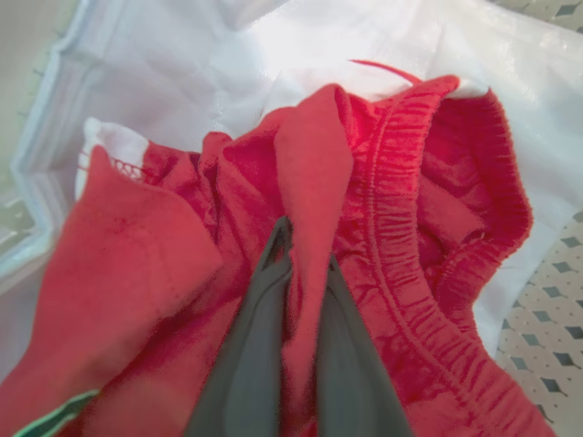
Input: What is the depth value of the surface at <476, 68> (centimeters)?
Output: It's about 14.5 cm away.
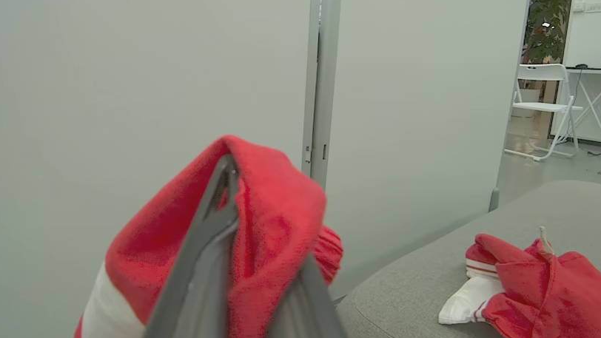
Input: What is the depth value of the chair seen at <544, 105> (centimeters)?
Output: It's about 342.2 cm away.
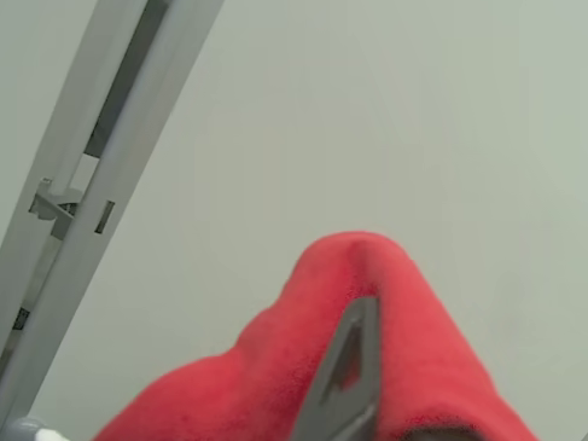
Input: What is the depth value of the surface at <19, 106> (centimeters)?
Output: It's about 51.8 cm away.
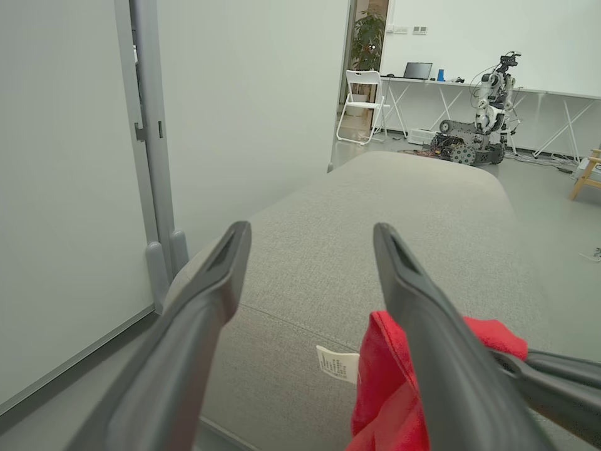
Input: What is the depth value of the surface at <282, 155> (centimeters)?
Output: It's about 110.4 cm away.
